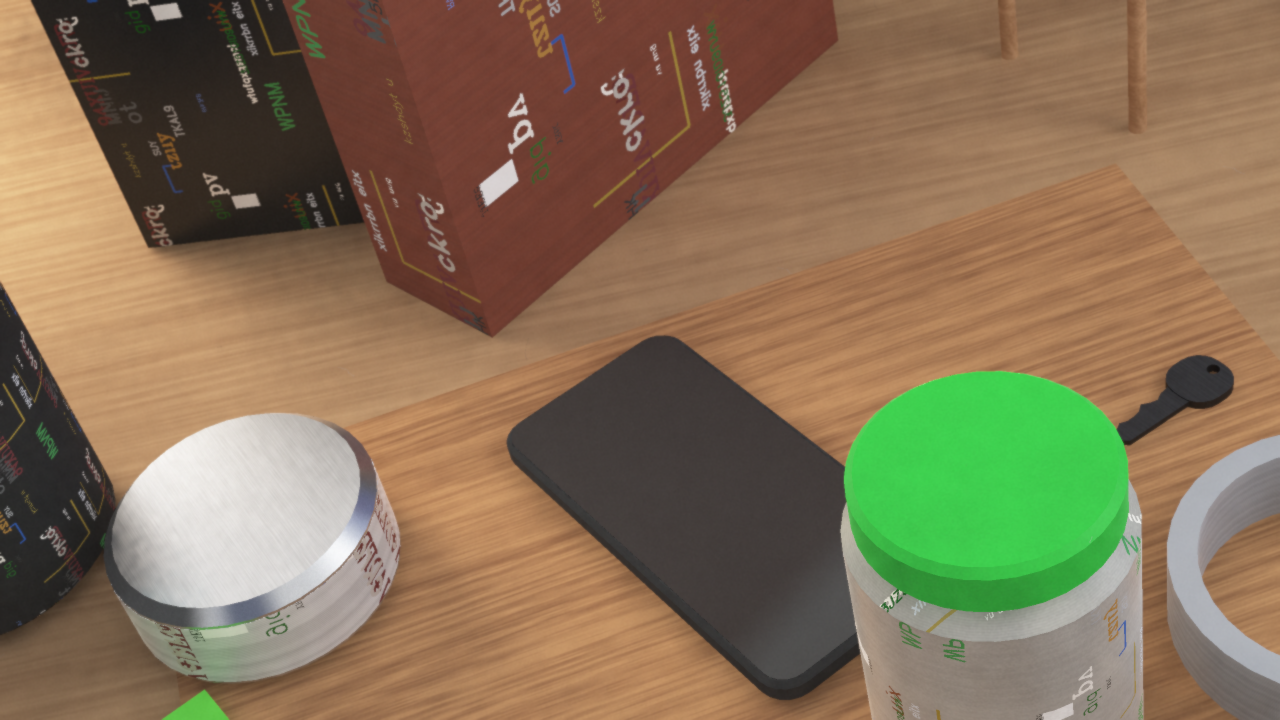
closest to lens, the jar seen at (994, 555) or the point at (245, 328): jar seen at (994, 555)
viewer distance to the key seen at (1181, 395) (meters): 0.587
lens-to-phone seen at (705, 507) distance (meters): 0.583
lens-to-can seen at (253, 547) distance (meters): 0.568
Distance (the can seen at (253, 547), the jar seen at (994, 555)) (meters): 0.242
the point at (1180, 397) distance to camera (meters): 0.587
nearest pick (the point at (10, 325), the point at (665, 56)): point at (10, 325)
